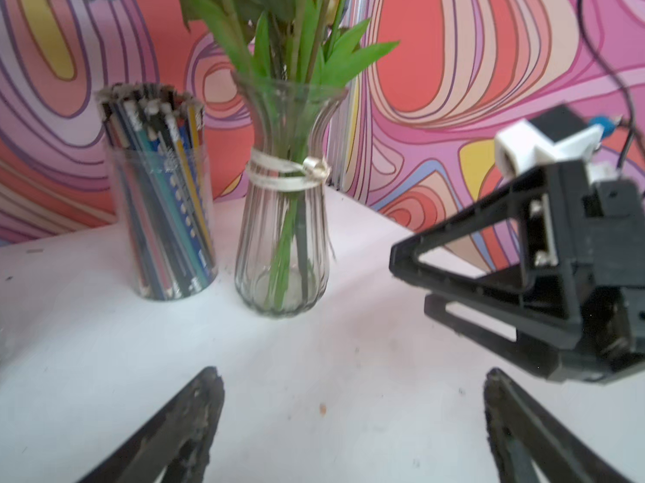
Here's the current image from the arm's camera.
Shifting the gripper to the camera's right: is that moving closer to the vase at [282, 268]? -> no
To close the horizontal gap between the vase and the gripper by moving only the gripper, should it be shifted left or right? -> left
